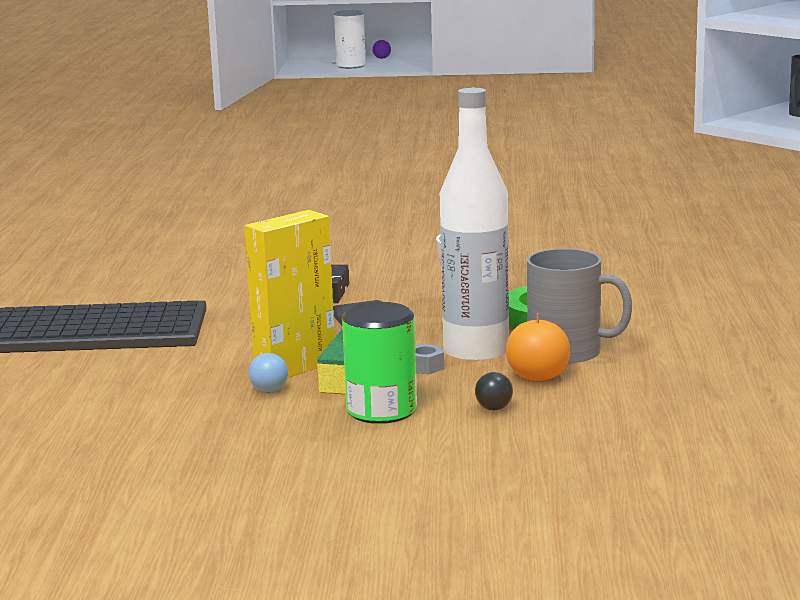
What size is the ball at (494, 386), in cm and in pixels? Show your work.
Physical size ≈ 3.8 cm
Edge pixels: (494, 372), (494, 409)
Apparent size = 409 - 372 = 37 px
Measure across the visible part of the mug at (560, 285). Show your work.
Physical size ≈ 12.9 cm
Edge pixels: (531, 255), (610, 337)
Apparent size = √((610 - 531)² + (337 - 255)²) = 114 px
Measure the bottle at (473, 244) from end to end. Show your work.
Physical size ≈ 30.6 cm
Edge pixels: (472, 88), (475, 359)
Apparent size = √((475 - 472)² + (359 - 88)²) = 271 px
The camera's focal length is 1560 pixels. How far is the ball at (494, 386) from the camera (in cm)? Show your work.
Depth = focal length × physical size / apparent size = 1560 × 3.8 / 37 = 160.2 cm
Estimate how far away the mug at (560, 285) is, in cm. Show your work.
Depth = focal length × physical size / apparent size = 1560 × 12.9 / 114 = 176.5 cm
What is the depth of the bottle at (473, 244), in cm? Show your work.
Depth = focal length × physical size / apparent size = 1560 × 30.6 / 271 = 176.1 cm
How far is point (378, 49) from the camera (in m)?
3.559
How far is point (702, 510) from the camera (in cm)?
139.7
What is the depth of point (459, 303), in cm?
175.3
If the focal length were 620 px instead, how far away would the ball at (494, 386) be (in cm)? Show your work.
Depth = focal length × physical size / apparent size = 620 × 3.8 / 37 = 63.7 cm
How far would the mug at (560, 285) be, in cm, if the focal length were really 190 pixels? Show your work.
Depth = focal length × physical size / apparent size = 190 × 12.9 / 114 = 21.5 cm
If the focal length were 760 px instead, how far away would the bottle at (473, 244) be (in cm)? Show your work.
Depth = focal length × physical size / apparent size = 760 × 30.6 / 271 = 85.8 cm
